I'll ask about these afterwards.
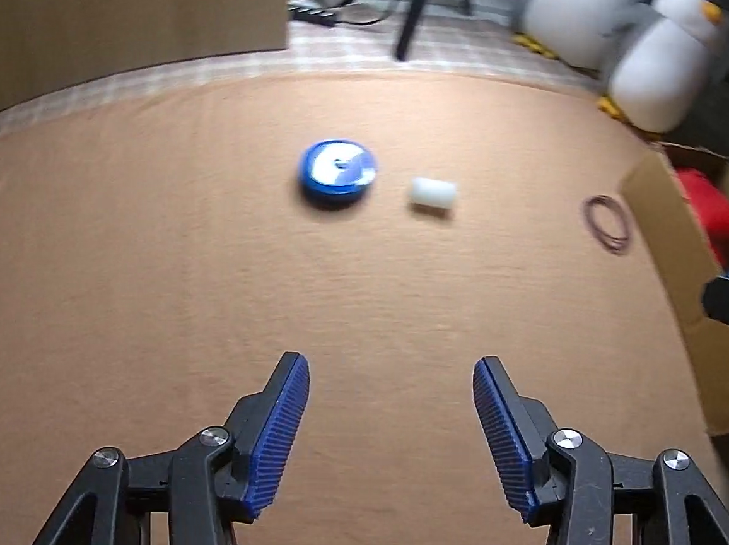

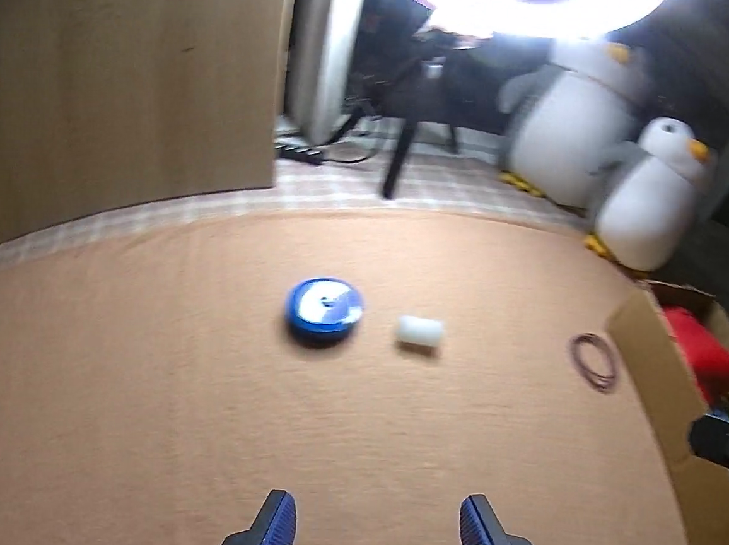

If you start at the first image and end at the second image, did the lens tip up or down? up
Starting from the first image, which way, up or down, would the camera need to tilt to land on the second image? up
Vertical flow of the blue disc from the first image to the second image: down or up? down
